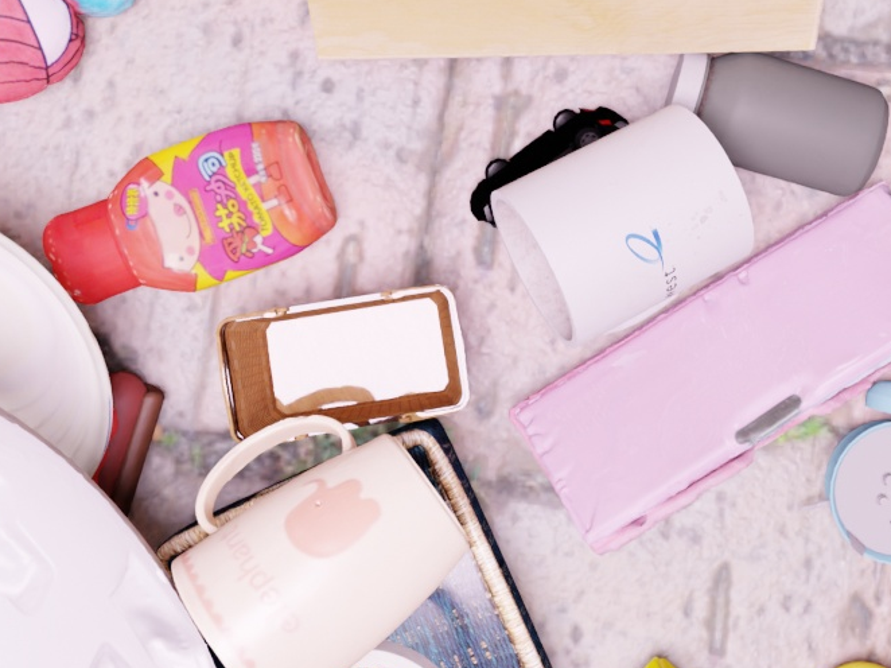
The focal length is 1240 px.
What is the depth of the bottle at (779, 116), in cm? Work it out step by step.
Endpoints: (671, 86), (883, 147)
True span ≈ 11.3 cm
Apparent span = √((883 - 671)² + (147 - 86)²) = 221 px
Distance from the camera = focal length · true span / apparent span = 1240 · 11.3 / 221 = 63.4 cm
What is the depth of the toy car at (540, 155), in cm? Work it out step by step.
Endpoints: (471, 211), (609, 108)
True span ≈ 8.9 cm
Apparent span = √((609 - 471)² + (211 - 108)²) = 172 px
Distance from the camera = focal length · true span / apparent span = 1240 · 8.9 / 172 = 64.2 cm
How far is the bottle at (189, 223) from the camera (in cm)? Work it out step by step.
Endpoints: (50, 270), (321, 168)
True span ≈ 14.3 cm
Apparent span = √((321 - 50)² + (270 - 168)²) = 290 px
Distance from the camera = focal length · true span / apparent span = 1240 · 14.3 / 290 = 61.1 cm
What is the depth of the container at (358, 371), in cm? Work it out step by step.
Endpoints: (222, 382), (463, 347)
True span ≈ 12.0 cm
Apparent span = √((463 - 222)² + (382 - 347)²) = 244 px
Distance from the camera = focal length · true span / apparent span = 1240 · 12.0 / 244 = 61.0 cm
